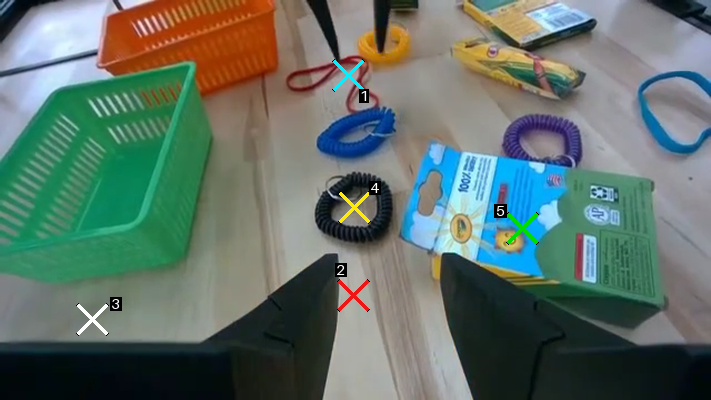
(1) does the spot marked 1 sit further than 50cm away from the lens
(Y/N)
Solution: N
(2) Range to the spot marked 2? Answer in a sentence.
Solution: It's roughly 19.6cm from the lens.
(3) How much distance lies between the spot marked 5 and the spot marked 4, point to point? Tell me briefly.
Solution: Somewhere around 10.0cm.
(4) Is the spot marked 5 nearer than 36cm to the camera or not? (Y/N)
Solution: Y
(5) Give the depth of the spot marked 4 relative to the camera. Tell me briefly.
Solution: 23.1cm from the camera.
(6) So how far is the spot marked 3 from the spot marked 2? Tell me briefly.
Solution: 15.5cm
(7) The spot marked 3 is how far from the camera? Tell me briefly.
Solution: 20.9cm, roughly.
